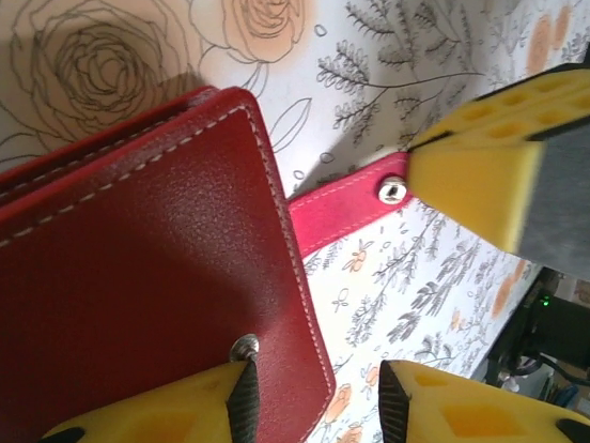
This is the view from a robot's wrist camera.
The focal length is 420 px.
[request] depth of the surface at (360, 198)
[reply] Somewhere near 0.135 m.
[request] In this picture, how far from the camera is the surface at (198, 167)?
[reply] Estimated at 0.074 m.
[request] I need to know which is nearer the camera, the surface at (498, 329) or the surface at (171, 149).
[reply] The surface at (171, 149) is closer.
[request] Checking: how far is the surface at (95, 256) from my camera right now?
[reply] 0.065 m.
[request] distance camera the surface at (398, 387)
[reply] About 0.075 m from the camera.
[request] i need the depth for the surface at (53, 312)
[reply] Estimated at 0.062 m.
